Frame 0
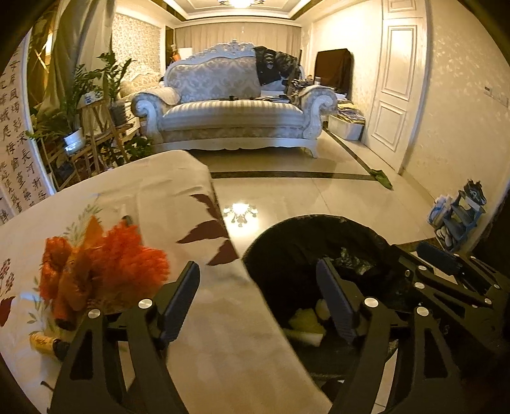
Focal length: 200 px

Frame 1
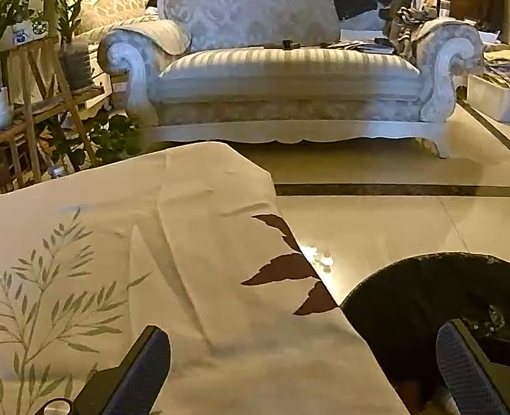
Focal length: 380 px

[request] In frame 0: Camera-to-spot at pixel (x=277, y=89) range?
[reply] 6.2 feet, roughly.
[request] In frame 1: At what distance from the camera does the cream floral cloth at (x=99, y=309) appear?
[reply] 0.8 feet from the camera.
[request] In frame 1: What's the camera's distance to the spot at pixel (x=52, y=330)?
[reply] The camera is 0.8 feet from the spot at pixel (x=52, y=330).
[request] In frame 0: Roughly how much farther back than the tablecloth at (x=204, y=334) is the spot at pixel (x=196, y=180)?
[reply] The spot at pixel (x=196, y=180) sits 0.5 feet further back.
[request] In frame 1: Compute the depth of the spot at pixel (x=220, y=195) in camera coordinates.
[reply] About 1.2 feet.
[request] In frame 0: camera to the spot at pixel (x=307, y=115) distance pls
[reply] About 5.1 feet.
